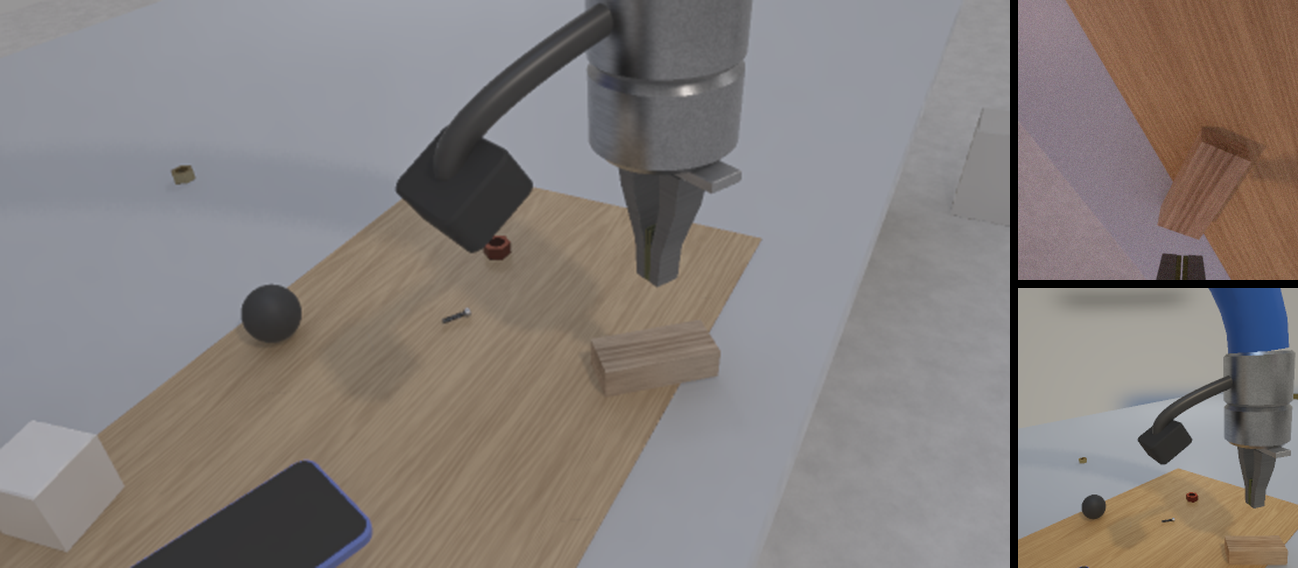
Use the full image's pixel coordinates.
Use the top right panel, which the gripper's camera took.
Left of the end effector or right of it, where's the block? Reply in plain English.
To center on the block, the arm must translate right.
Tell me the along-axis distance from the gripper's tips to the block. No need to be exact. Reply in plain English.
The forward distance from the fingertips along the gripper's pointing direction to the block is 61 millimeters.
